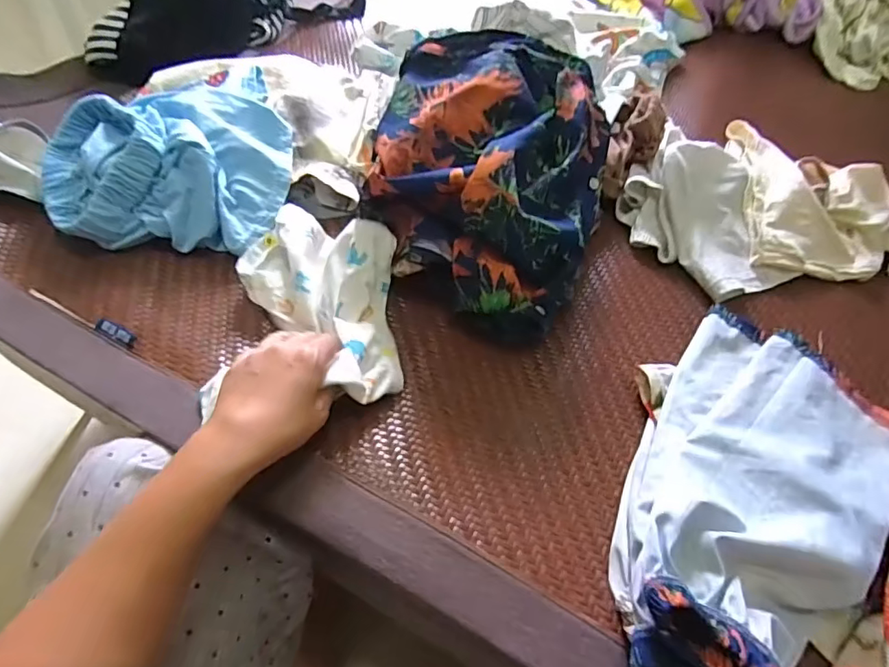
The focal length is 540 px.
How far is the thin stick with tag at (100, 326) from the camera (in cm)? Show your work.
Edge pixels: (28, 290), (135, 343)
Physical size: about 10.3 cm
Size in the image = sqrt((135 - 28)^2 + (343 - 290)^2) = 119 px
Depth = focal length * physical size / size in the image = 540 * 10.3 / 119 = 46.7 cm
